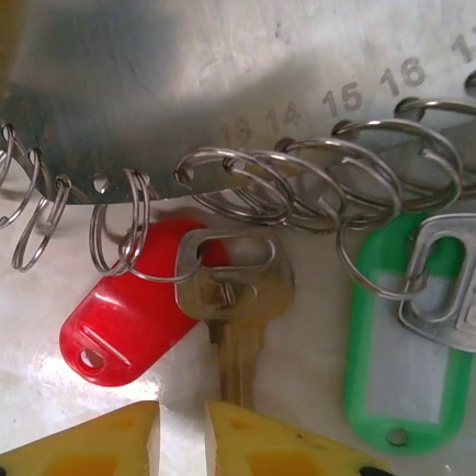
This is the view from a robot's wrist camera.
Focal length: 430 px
If image x increased to the left instead, would the x of the red tag at pixel (128, 321) minus the x of the green tag at pixel (406, 387) be negative or positive?
positive
A bar sliding in from the left side of the image would reach which one last, the red tag at pixel (128, 321) or the green tag at pixel (406, 387)?
the green tag
